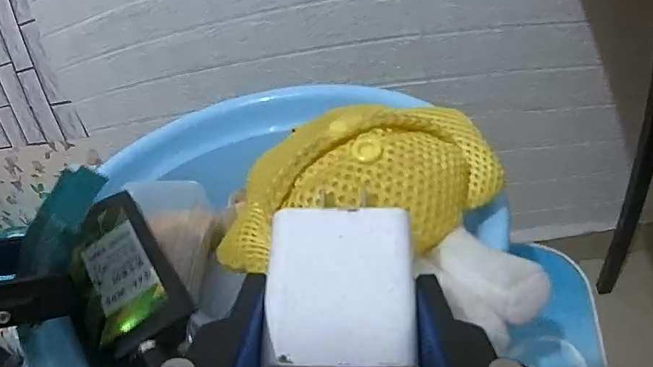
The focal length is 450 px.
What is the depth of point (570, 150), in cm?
73.3
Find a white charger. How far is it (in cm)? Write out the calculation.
Position in the image: (340, 296)
Opposite edges: (264, 298), (415, 298)
Size in pixels = 415 - 264 = 151 px
True size: about 3.8 cm
Distance from the camera = focal length * true size / size in pixels = 450 * 3.8 / 151 = 11.3 cm
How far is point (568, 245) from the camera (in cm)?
86.4
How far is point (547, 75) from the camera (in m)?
0.656
